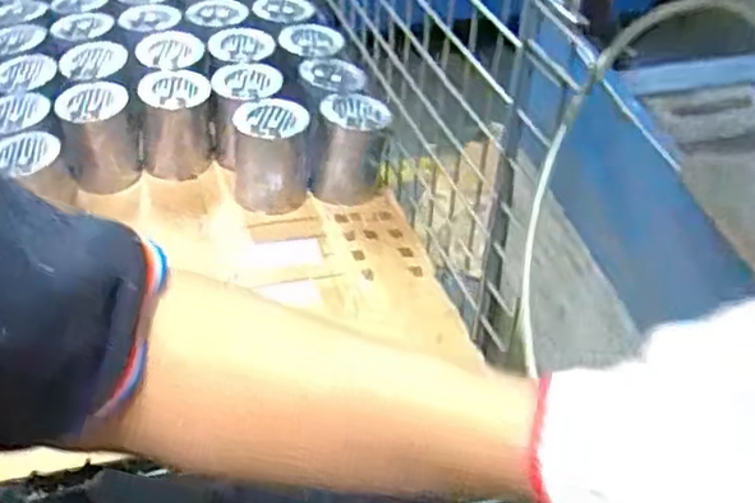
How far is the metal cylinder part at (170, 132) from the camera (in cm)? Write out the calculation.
Edges: (174, 70), (174, 182)
Actual span ≈ 14.5 cm
Apparent span = 182 - 70 = 112 px
Focal length ≈ 810 px
Depth = focal length * actual span / apparent span = 810 * 14.5 / 112 = 104.9 cm
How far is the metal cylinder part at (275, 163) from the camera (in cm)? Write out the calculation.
Edges: (270, 98), (270, 216)
Actual span ≈ 14.3 cm
Apparent span = 216 - 98 = 118 px
Depth = focal length * actual span / apparent span = 810 * 14.3 / 118 = 98.2 cm
